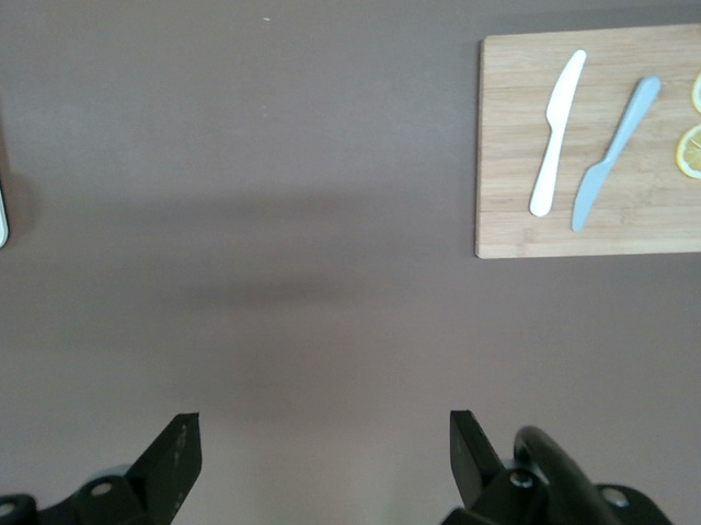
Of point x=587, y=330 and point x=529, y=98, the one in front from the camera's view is point x=529, y=98.
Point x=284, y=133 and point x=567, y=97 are 310 millimetres apart.
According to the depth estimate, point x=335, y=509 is 598 millimetres from the camera.
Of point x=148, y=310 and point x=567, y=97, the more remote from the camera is point x=148, y=310.
